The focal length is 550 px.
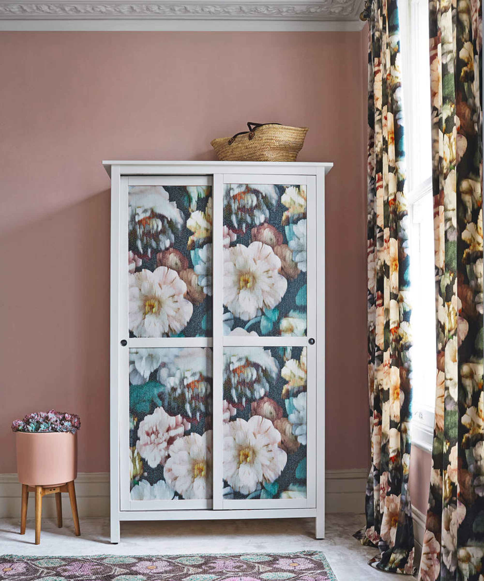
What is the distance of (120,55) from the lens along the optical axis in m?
3.22

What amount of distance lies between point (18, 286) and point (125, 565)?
1.63 m

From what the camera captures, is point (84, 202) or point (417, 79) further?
point (84, 202)

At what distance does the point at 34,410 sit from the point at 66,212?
1.14 meters

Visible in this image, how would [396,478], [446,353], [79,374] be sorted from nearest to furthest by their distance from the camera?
[446,353] < [396,478] < [79,374]

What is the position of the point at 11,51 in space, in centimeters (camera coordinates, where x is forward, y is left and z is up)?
(320, 133, 138)

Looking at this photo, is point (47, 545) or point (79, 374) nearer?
point (47, 545)

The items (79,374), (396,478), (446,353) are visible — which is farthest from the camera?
(79,374)

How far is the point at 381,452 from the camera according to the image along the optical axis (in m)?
2.58

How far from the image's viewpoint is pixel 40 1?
3.06 meters

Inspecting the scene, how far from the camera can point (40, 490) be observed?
8.98 ft

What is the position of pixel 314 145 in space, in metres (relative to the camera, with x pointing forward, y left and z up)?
(3.24, -0.42, 0.85)

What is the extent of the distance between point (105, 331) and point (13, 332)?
20.6 inches

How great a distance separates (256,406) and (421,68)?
5.75ft

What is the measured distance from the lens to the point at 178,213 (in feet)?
9.02

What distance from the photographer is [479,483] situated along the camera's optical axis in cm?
163

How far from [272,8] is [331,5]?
33cm

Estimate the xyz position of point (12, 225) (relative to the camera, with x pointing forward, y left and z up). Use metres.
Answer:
(3.17, 1.31, 0.37)

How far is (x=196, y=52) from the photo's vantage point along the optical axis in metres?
3.23

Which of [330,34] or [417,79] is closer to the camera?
[417,79]

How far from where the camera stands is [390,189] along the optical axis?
2.44m

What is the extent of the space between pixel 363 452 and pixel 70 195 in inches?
88.6

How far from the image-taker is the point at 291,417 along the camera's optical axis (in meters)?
2.73
